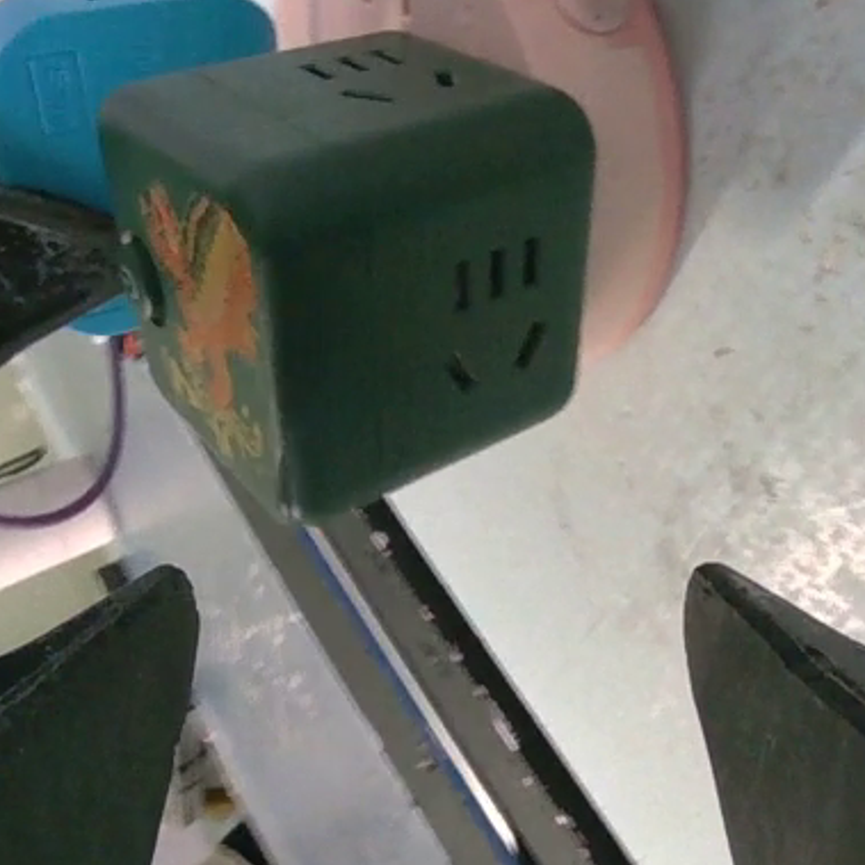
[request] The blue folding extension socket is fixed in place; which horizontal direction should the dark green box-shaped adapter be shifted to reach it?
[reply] left
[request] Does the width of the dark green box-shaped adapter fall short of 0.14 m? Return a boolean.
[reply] true
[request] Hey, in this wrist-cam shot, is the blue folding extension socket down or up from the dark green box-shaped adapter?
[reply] up
